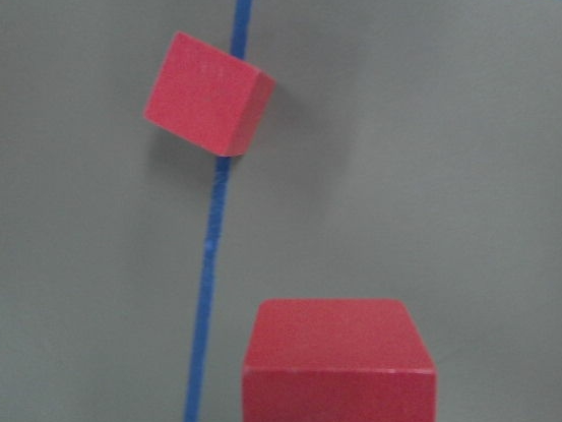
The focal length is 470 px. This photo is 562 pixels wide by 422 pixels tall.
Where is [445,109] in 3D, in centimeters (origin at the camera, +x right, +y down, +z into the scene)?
(9.9, -6.1, 27.9)

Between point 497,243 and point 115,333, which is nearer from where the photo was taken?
point 497,243

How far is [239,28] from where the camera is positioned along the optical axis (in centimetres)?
28.9

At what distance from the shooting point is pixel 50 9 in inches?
12.01

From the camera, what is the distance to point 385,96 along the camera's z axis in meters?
0.283

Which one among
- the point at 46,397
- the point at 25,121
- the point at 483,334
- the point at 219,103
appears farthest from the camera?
the point at 46,397

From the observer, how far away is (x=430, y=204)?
0.289 meters

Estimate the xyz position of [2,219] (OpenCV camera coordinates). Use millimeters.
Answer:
(-195, 6, 333)

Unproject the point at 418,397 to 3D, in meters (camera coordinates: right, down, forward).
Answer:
(0.034, 0.046, 0.116)

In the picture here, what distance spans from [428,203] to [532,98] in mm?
86

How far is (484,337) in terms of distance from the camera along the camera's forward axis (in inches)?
11.70

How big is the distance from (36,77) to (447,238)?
0.288m

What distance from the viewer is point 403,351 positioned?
12.4 cm

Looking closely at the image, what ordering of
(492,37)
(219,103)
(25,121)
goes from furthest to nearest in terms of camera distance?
(25,121) → (492,37) → (219,103)

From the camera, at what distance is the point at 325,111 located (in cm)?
28.9

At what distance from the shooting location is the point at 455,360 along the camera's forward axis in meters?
0.302

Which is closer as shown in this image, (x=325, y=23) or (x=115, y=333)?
(x=325, y=23)

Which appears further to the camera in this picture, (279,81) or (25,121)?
(25,121)

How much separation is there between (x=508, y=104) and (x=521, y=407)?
0.193 metres

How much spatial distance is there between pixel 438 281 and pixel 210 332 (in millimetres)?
155

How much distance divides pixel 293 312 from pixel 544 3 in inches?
9.45

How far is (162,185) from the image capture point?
1.025 ft

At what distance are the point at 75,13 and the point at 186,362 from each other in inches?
9.60
